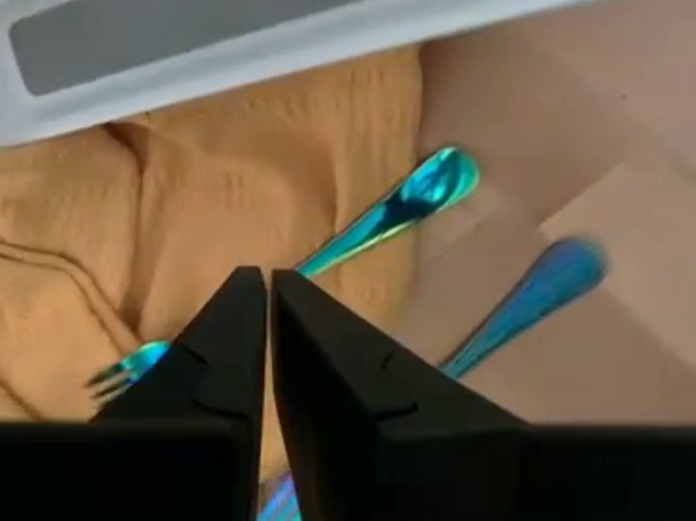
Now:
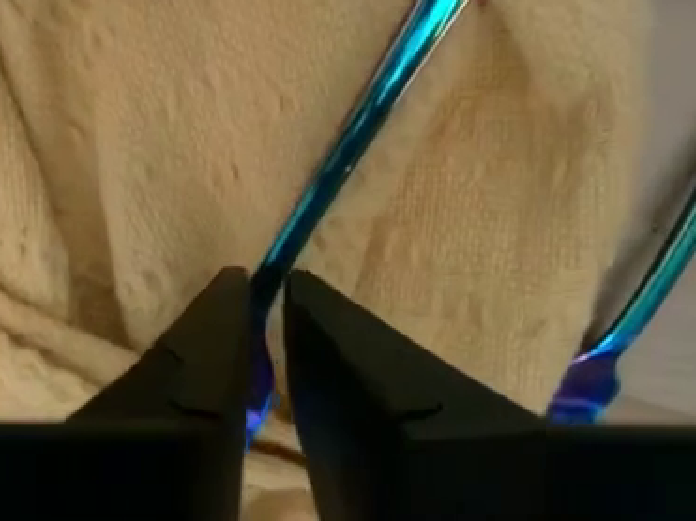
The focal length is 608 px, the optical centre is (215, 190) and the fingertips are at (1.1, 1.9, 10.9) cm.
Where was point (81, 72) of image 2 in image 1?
[170, 211]
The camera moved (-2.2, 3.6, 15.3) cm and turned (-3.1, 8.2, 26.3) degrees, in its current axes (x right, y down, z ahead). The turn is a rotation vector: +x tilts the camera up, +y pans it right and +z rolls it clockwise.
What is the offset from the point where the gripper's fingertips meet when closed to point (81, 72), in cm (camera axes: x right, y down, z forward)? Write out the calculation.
Same point in image 1: (170, 211)
Lens distortion: small
With the camera's turn undone = (170, 211) rotated by (3.1, -8.2, -26.3) degrees = (91, 217)
Shift in y = 217 − 72 = 145 px
Pixels from centre = 217 − 190 = 27 px
Depth = (focal length × move down − pixels from centre × move ahead) / shift = (608 × 3.6 − 27 × 15.3) / 145 = (2188.8 − 413.1) / 145 = 1775.7 / 145 = 12.2 cm
Right of the camera = (x − centre x) × depth / focal length = (81 − 215) × 12.2 / 608 = -2.7 cm
Down from the camera = (y − centre y) × depth / focal length = (72 − 190) × 12.2 / 608 = -2.4 cm
Offset = (right, down, depth) − fingertips = (-2.7, -2.4, 12.2) − (1.1, 1.9, 10.9) = (-3.8, -4.3, 1.3) cm
Is that point where the fingertips would close? no
